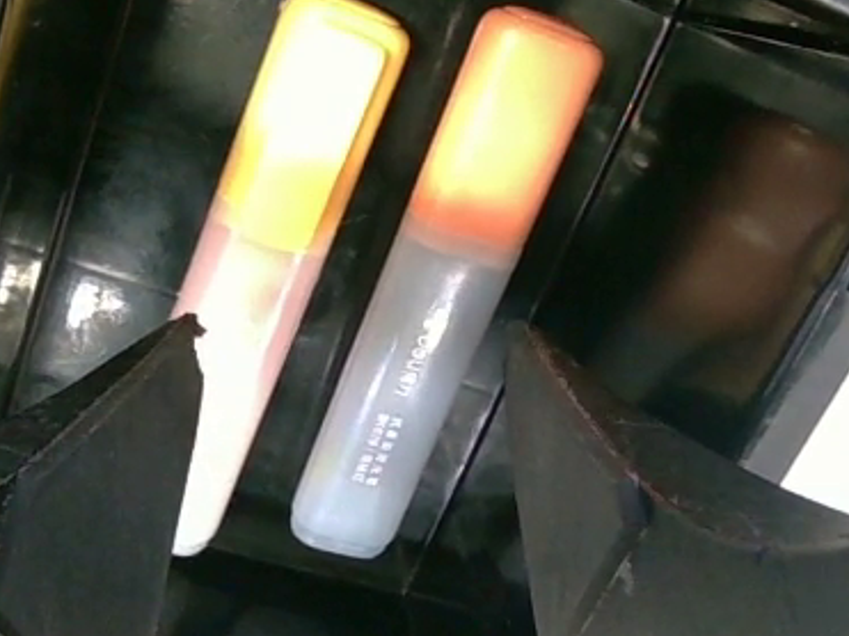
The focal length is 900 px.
1. By how much should the gripper move forward to bring its tips level with the tube at 529,74? No need to be exact.
0.04 meters.
2. Estimate how far the tube at 529,74 sits to the left or right of the gripper tips. No need to be exact.
Right by 0.03 meters.
